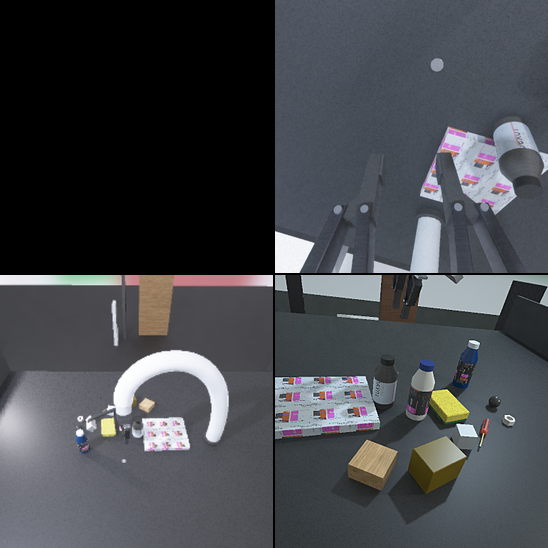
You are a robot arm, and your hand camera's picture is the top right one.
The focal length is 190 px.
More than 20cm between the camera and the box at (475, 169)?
yes

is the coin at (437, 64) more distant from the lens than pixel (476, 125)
no

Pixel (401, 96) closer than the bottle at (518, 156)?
no

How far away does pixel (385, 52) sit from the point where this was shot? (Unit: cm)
The camera is 26.9cm from pixel (385, 52).

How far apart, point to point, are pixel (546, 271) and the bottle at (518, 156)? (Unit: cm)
It's about 72.0cm.

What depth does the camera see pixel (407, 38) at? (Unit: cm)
25.1cm.

